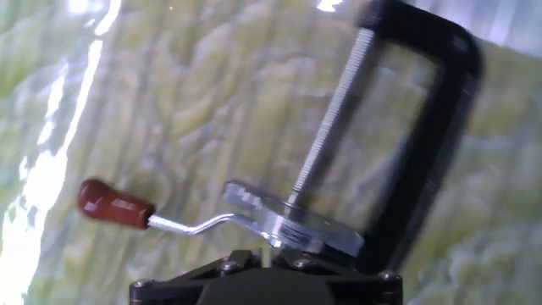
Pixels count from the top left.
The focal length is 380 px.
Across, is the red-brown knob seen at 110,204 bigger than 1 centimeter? Yes
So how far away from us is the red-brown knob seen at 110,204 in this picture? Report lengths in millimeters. 383 millimeters
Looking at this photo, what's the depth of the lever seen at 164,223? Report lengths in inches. 15.6 inches
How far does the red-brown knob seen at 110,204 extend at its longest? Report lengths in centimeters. 7.3 centimeters
